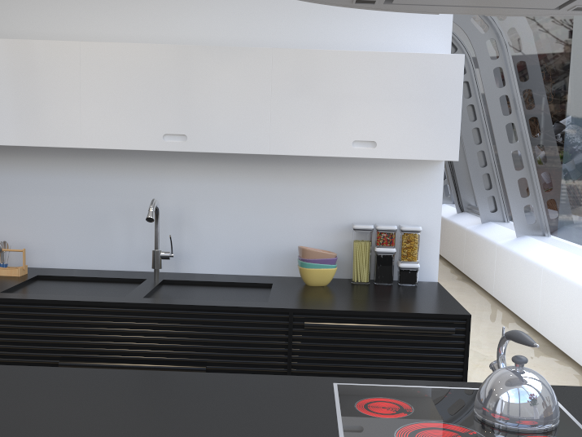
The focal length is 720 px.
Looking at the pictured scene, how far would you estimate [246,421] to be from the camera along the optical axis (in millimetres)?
1826

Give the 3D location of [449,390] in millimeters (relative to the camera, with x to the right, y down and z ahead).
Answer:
(467, 506, 2105)

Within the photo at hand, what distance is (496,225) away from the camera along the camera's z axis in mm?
8812

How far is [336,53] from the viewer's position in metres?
3.52

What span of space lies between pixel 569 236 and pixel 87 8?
503cm

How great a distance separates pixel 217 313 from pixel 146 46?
1.36 metres

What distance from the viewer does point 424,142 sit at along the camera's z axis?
3.55 metres

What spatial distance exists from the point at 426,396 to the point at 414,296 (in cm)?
150

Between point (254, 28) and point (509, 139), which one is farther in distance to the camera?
point (509, 139)

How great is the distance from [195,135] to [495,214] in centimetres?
643

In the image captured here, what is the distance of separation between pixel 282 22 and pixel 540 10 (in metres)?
2.09

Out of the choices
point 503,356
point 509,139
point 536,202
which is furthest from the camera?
point 509,139

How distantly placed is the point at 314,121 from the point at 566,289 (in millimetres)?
3053

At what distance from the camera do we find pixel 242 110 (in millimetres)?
3557

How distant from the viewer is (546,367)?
536cm

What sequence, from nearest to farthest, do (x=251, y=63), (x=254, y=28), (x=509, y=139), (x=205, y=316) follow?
1. (x=205, y=316)
2. (x=251, y=63)
3. (x=254, y=28)
4. (x=509, y=139)

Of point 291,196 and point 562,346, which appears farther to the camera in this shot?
point 562,346

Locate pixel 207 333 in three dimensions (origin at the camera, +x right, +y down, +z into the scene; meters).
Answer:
(-0.37, 0.51, 3.18)

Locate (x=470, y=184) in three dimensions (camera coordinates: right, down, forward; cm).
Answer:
(265, -50, 1063)

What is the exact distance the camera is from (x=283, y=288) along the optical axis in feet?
11.9

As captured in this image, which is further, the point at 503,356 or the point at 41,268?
the point at 41,268

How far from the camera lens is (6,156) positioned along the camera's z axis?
395 centimetres

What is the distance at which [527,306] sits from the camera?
21.6 ft
